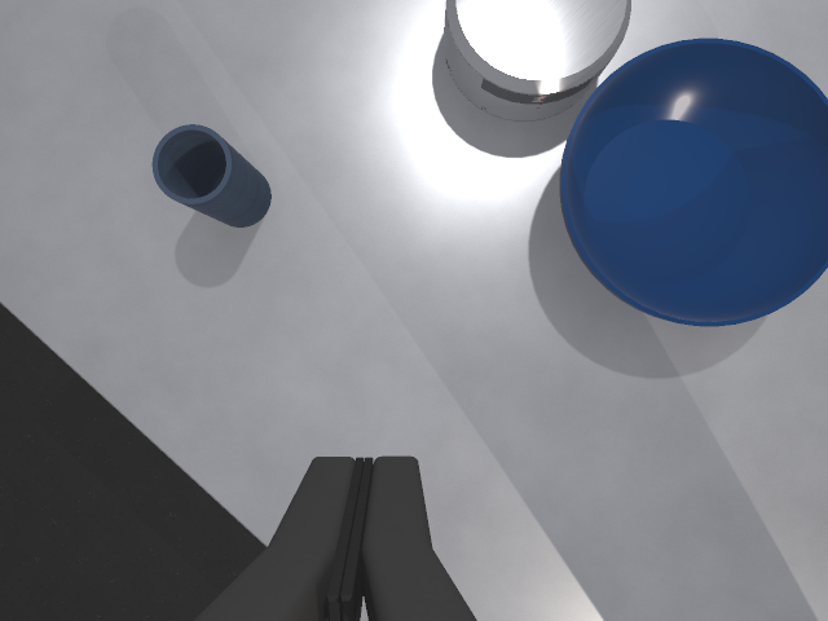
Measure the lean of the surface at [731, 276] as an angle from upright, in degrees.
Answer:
45
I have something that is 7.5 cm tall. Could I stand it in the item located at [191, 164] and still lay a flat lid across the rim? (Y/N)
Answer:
N
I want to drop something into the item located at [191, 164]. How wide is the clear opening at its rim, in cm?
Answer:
2.9
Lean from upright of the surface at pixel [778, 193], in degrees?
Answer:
44
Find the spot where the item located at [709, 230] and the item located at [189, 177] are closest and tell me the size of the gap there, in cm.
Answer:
14.2
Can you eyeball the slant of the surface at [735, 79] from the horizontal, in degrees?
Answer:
60
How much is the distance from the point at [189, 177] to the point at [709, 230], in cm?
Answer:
26.0
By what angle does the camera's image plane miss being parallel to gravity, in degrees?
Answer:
88
